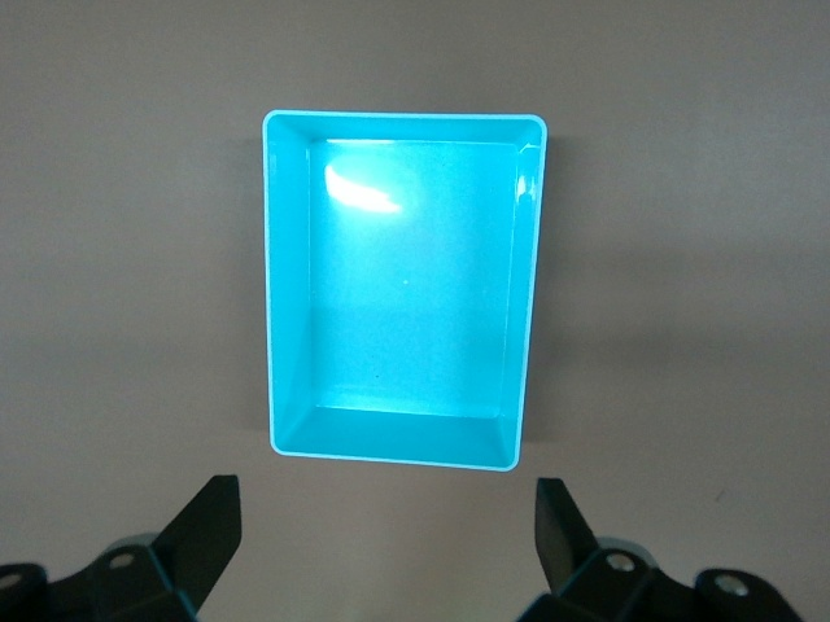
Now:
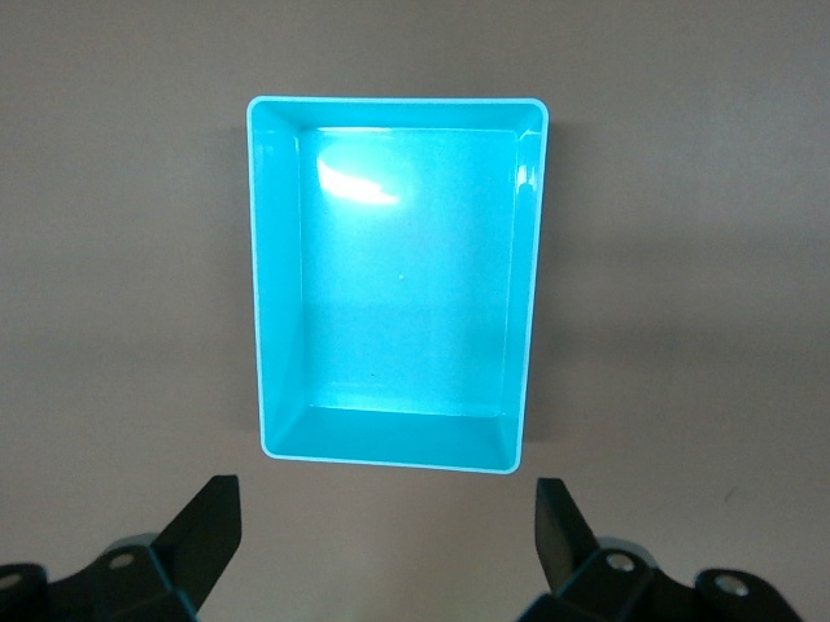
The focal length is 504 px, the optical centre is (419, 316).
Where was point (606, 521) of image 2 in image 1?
[604, 521]
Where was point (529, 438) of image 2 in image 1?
[528, 438]
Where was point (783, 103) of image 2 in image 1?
[770, 120]
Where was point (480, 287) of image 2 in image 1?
[481, 292]
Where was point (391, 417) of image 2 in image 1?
[394, 418]
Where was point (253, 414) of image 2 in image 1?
[261, 413]
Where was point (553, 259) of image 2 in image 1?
[551, 267]
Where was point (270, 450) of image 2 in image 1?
[278, 447]
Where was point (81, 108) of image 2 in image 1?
[102, 119]
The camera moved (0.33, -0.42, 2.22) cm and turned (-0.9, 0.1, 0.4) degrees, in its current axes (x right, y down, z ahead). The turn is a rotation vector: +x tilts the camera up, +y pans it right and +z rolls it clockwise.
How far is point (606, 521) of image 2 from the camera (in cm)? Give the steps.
Same point in image 1: (604, 521)
Lens distortion: small
With the camera's turn undone = (604, 521) rotated by (0.9, -0.1, -0.4) degrees = (603, 510)
Parallax in y = 510 - 521 = -11 px
Pixels from centre = 510 - 316 = 194 px
Depth = (focal length · move down - pixels from centre · move ahead) / parallax = (504 · (-0.42) - 194 · 2.22) / (-11) = (-211.68 - 430.68) / (-11) = -642.36 / (-11) = 58.4 cm
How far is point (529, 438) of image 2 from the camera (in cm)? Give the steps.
Same point in image 1: (528, 438)
Lens distortion: small
With the camera's turn undone = (528, 438) rotated by (0.9, -0.1, -0.4) degrees = (528, 429)
Parallax in y = 429 - 438 = -9 px, too small to triangulate
Depth by eye ≈ 55.8 cm
